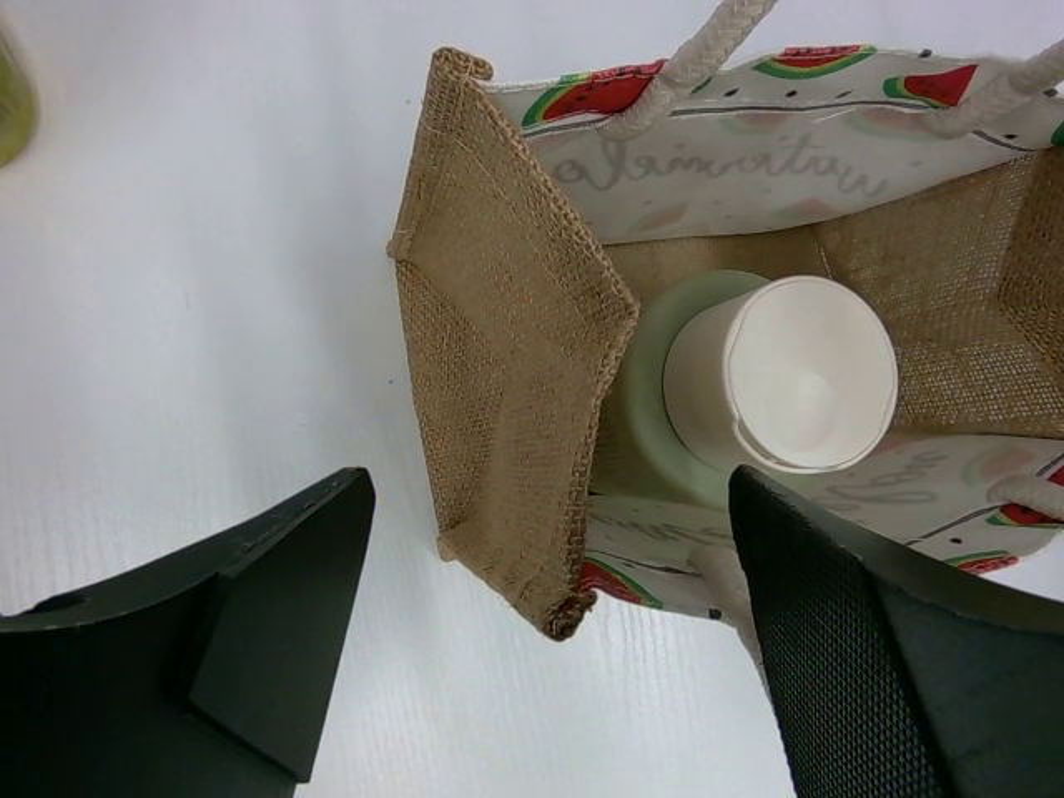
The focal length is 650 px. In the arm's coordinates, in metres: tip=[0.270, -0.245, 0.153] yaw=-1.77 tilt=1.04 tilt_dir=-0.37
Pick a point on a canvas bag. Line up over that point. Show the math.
Canvas bag: at (519, 303)
Where the gripper would land: (544, 483)
Error right in the image ≈ 0.003 m
Error up in the image ≈ 0.054 m
Image right, in the arm's axes = (cos(yaw), sin(yaw)) = (cos(-1.77), sin(-1.77)) = (-0.198, -0.980)
Image up, in the arm's axes = (-sin(yaw), cos(yaw)) = (0.980, -0.198)
Move = error right * image right + error up * image up = 0.003 * (-0.198, -0.980) + 0.054 * (0.980, -0.198) = (0.052, -0.014) m
New position = tip + move = (0.270, -0.245) + (0.052, -0.014) = (0.322, -0.259) m
Length of the move = sqrt(0.052^2 + (-0.014)^2) = 0.054 m
Lined up already (within 0.02 m)? 0.054 >= 0.02, so no
